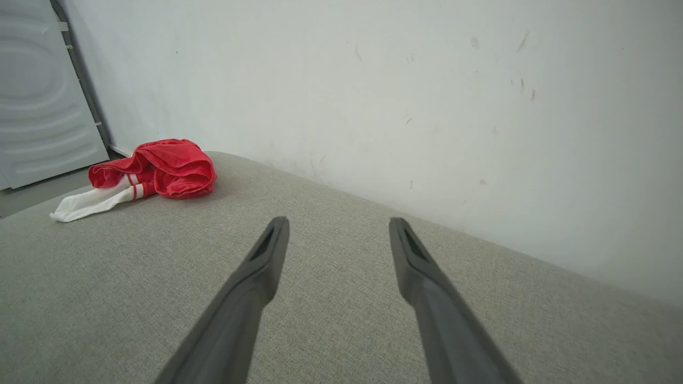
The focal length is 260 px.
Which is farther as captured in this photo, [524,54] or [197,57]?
[197,57]

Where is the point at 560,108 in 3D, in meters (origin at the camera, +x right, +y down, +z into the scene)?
(0.312, -0.115, 0.362)

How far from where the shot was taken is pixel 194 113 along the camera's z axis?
2.952 ft

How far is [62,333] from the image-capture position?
22.8 centimetres

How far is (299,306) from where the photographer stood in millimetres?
252

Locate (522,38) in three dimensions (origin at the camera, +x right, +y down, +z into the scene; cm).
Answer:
(25.2, -21.0, 35.4)

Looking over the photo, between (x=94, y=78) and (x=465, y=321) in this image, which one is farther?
(x=94, y=78)

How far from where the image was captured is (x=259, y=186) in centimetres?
47.3

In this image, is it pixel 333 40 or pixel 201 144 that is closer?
pixel 333 40

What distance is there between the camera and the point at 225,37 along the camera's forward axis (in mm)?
671

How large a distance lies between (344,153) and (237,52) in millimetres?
388

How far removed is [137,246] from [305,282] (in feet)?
0.717

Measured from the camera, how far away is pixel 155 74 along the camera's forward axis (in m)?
0.937

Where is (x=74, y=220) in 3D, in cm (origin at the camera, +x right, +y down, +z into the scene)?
(-38.8, 4.5, 37.2)

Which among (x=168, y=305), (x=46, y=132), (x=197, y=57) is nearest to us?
(x=168, y=305)

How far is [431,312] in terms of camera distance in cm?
6.9

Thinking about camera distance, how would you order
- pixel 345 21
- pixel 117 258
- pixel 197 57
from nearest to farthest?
pixel 117 258 → pixel 345 21 → pixel 197 57

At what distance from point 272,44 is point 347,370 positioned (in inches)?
24.93

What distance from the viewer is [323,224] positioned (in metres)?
0.376

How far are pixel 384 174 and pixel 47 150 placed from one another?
1.734 m

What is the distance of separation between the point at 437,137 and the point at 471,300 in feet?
0.971

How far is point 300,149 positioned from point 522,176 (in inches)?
19.02

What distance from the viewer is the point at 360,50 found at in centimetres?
49.0
